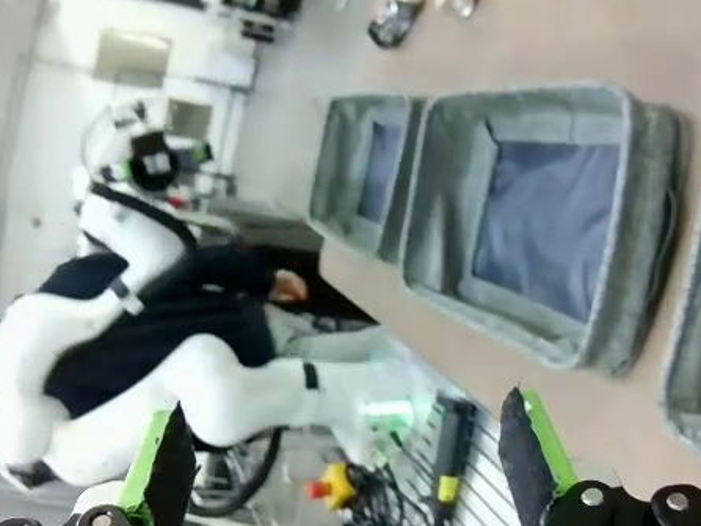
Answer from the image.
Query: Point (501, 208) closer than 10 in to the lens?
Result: no
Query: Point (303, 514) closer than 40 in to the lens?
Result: no
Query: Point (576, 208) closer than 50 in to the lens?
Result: yes
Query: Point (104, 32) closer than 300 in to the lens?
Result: yes
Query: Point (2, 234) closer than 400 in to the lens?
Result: yes
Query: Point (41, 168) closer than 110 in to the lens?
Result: no
